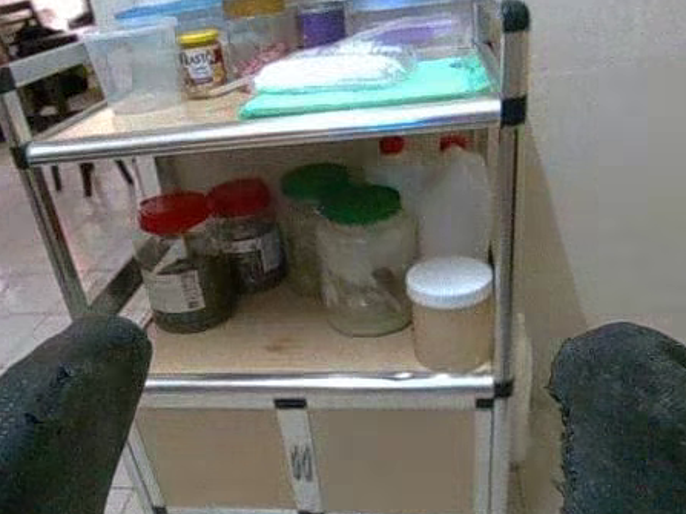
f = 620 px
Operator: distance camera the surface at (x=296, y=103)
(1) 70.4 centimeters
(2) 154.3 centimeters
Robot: (1) 70.4 centimeters
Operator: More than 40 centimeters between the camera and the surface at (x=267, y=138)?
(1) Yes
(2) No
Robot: (1) Yes
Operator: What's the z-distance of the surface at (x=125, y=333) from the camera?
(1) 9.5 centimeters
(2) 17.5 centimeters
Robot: (1) 9.5 centimeters
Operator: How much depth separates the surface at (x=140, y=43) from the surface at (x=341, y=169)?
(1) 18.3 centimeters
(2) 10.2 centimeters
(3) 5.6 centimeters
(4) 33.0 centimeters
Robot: (1) 18.3 centimeters
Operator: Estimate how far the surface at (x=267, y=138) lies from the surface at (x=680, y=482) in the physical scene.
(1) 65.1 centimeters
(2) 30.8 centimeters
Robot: (1) 65.1 centimeters
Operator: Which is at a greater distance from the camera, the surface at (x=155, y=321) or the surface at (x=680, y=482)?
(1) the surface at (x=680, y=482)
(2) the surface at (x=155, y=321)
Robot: (2) the surface at (x=155, y=321)
